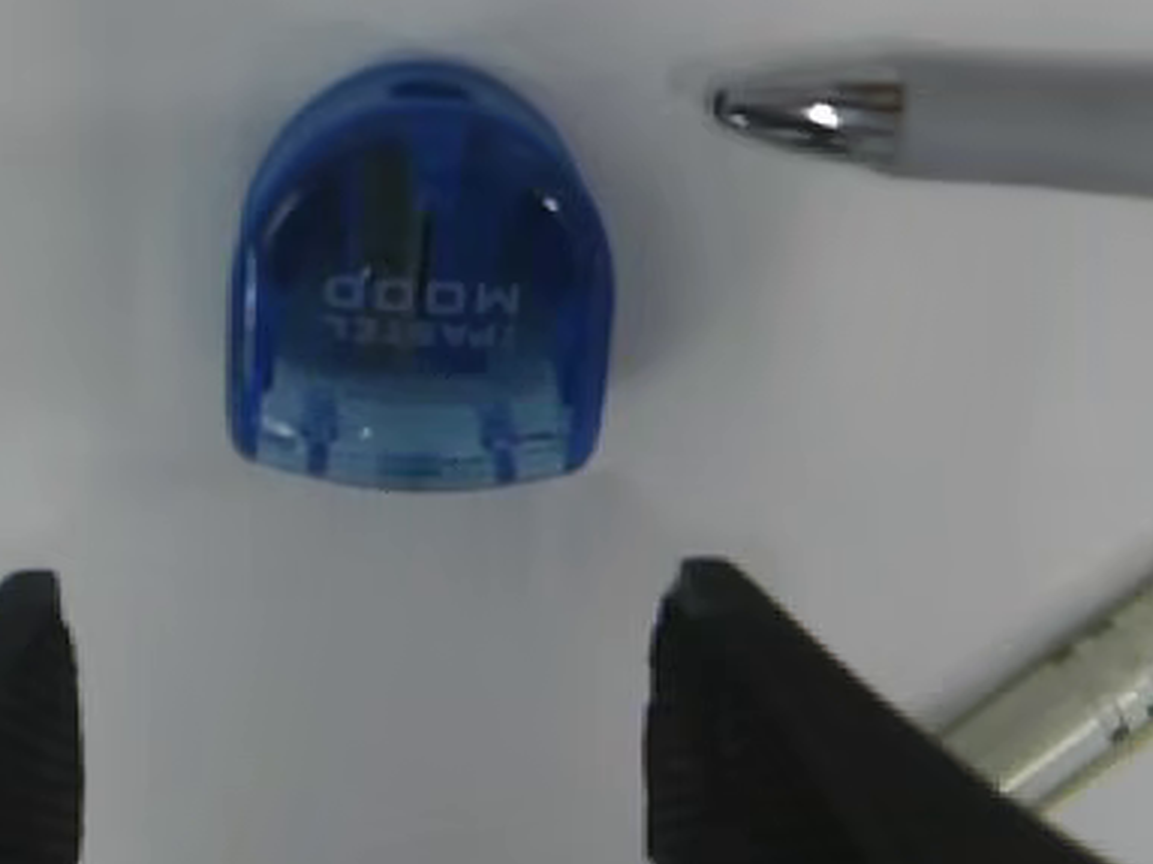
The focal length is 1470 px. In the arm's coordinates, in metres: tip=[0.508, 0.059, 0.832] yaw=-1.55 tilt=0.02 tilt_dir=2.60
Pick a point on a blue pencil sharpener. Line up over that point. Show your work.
Blue pencil sharpener: at (425, 299)
Going straight down, the gripper lands at: (355, 470)
Error right in the image ≈ 0.006 m
Error up in the image ≈ 0.018 m
Image right, in the arm's axes = (cos(yaw), sin(yaw)) = (cos(-1.55), sin(-1.55)) = (0.021, -1.000)
Image up, in the arm's axes = (-sin(yaw), cos(yaw)) = (1.000, 0.021)
Move = error right × image right + error up × image up = 0.006 × (0.021, -1.000) + 0.018 × (1.000, 0.021) = (0.018, -0.006) m
Target = tip + move = (0.508, 0.059) + (0.018, -0.006) = (0.526, 0.053) m
Length of the move = √(0.018² + (-0.006)²) = 0.019 m
Lined up before moving (within 0.02 m)? 0.019 < 0.02, so yes
